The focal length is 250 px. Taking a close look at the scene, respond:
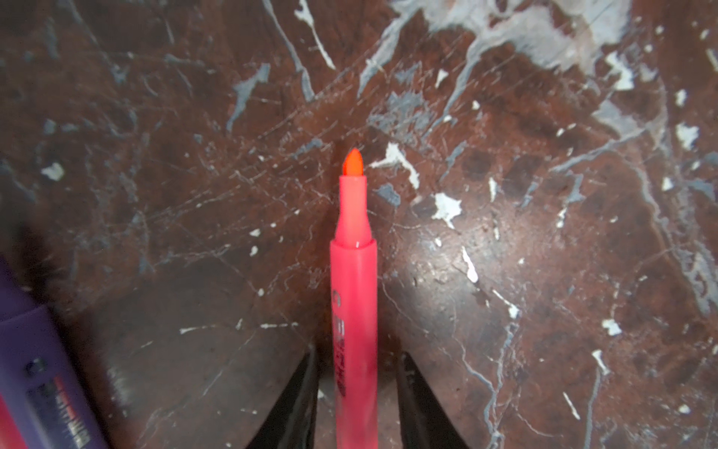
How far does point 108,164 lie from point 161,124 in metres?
0.022

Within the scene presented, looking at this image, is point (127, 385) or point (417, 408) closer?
point (417, 408)

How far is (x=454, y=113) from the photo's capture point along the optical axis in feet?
0.262

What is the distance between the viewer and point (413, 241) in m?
0.088

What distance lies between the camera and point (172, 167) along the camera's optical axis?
81 millimetres

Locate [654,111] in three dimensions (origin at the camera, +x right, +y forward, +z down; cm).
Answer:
(9.7, 8.2, -3.4)

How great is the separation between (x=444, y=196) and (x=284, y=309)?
0.223ft

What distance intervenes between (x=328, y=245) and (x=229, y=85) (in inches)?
2.19

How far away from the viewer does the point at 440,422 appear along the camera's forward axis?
0.205 feet

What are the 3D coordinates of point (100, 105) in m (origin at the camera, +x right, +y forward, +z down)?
(-0.078, 0.076, -0.033)

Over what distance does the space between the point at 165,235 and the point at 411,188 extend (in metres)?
0.084

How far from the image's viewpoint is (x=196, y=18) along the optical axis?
0.072 metres

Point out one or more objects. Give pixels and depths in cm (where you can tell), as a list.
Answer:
- purple pen (34, 369)
- pink-red pen (354, 291): 7.8 cm

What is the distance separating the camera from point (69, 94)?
75 mm

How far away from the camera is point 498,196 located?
0.086m

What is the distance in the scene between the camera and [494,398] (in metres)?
0.103

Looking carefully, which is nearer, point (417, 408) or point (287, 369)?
point (417, 408)
